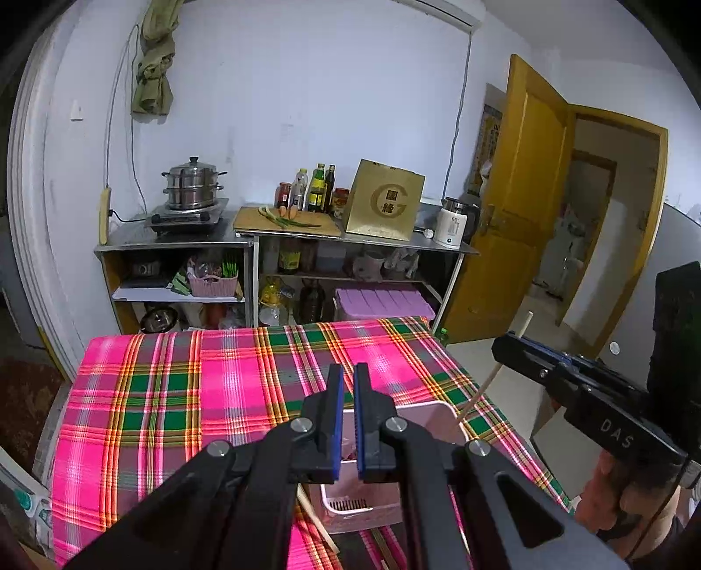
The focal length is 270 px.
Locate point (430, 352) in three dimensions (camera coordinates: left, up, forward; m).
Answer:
(-0.184, -0.113, 0.565)

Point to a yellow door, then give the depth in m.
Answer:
[526,197], 1.297 m

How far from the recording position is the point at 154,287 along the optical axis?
101.6cm

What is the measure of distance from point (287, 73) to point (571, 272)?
4.106 meters

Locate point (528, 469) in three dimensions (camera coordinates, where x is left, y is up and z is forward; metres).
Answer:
(-0.311, -0.287, 0.314)

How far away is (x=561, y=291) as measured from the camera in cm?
306.5

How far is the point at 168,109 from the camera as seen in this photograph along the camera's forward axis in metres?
0.892

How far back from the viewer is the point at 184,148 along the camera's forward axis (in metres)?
1.052

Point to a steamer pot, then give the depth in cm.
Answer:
(192, 183), 91.5 cm

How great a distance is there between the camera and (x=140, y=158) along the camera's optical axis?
3.207 ft

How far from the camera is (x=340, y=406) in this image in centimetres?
9.2

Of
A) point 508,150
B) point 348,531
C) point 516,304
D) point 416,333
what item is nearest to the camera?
point 348,531

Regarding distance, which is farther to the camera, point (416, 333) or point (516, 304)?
point (516, 304)

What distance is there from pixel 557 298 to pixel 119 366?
4.482 m

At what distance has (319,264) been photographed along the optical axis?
1475mm

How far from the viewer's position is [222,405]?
1.188ft

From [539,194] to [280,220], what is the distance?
158.0cm

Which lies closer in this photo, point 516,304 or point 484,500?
point 484,500

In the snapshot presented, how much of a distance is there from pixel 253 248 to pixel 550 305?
3.572 metres

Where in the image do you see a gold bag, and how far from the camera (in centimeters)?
(383, 201), 105.2 centimeters

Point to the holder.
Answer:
(419, 416)
